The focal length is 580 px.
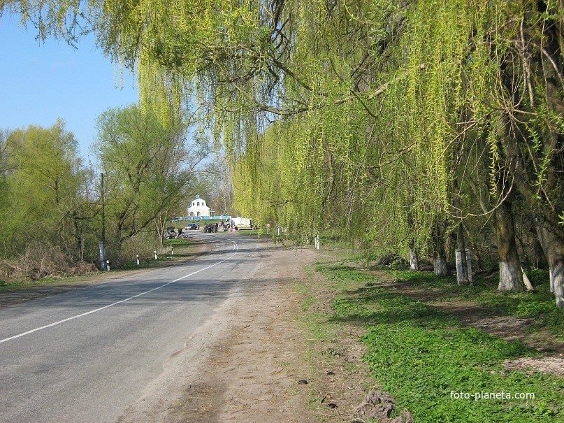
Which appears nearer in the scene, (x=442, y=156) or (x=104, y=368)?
(x=442, y=156)

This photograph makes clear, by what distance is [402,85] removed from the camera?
22.4 ft

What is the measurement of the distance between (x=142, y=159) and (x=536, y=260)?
2794 cm

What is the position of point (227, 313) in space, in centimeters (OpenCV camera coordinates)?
(-128, 240, 1355)

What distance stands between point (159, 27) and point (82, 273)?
82.0 feet

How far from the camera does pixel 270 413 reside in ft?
18.7

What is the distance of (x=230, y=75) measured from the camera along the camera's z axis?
8.58 meters

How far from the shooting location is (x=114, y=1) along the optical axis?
814 centimetres

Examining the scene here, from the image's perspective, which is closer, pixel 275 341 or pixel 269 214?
pixel 275 341

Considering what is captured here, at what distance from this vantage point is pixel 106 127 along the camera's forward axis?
3947 centimetres

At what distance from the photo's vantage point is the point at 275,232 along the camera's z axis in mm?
13008

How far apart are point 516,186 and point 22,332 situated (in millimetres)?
10238

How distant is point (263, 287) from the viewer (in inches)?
803

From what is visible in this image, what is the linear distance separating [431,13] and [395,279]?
14.9m

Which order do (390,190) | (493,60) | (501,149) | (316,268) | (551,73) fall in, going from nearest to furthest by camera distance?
(493,60) < (551,73) < (390,190) < (501,149) < (316,268)

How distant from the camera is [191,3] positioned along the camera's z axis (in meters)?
7.76

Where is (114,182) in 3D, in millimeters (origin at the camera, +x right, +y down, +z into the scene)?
(-10876, -1911, 37562)

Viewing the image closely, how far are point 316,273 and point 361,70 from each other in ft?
55.9

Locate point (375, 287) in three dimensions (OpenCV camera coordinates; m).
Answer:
(2.99, 2.41, 18.44)

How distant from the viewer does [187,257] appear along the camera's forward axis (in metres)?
45.9

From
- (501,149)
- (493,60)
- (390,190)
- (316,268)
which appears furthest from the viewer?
(316,268)

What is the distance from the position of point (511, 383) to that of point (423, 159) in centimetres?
262

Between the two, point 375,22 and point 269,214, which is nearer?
point 375,22
